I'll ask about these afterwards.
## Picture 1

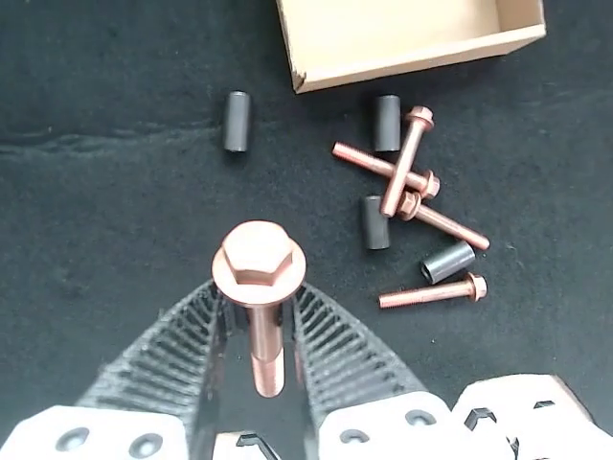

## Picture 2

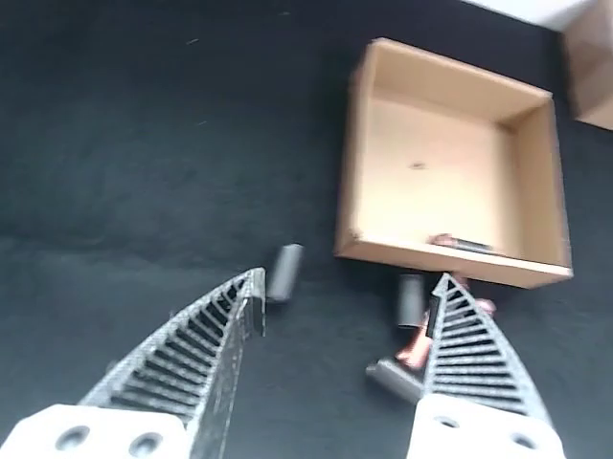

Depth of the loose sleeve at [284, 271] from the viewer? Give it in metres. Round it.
approx. 0.27 m

